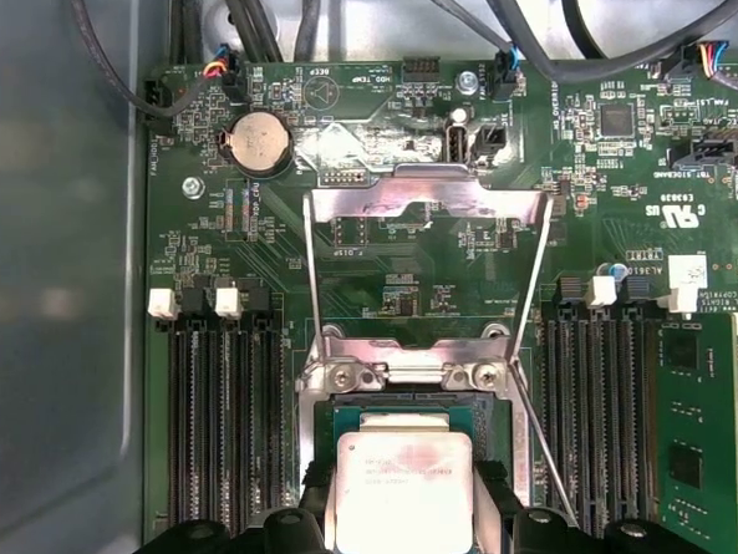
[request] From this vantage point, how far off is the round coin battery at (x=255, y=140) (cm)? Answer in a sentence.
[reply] From the lens, the round coin battery at (x=255, y=140) is about 16.5cm away.
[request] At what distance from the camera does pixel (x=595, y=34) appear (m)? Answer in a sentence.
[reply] The z-distance from the camera to pixel (x=595, y=34) is 0.186m.
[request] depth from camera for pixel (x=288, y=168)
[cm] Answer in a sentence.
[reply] The camera sees pixel (x=288, y=168) at a depth of 17.0cm.
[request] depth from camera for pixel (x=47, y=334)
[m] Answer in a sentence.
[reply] In camera coordinates, pixel (x=47, y=334) has a depth of 0.123m.
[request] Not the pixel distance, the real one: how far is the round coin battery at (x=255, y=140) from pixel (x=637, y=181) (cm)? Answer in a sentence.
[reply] The Euclidean distance from the round coin battery at (x=255, y=140) to pixel (x=637, y=181) measures 13.0cm.
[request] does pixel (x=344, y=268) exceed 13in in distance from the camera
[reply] no
